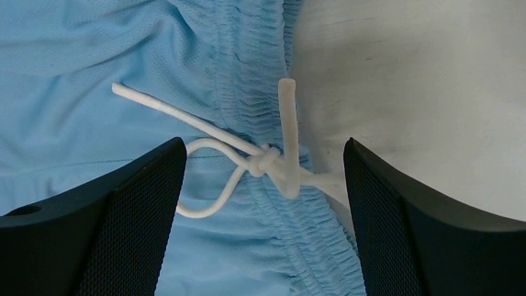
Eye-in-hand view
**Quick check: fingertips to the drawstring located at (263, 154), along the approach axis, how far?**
3.0cm

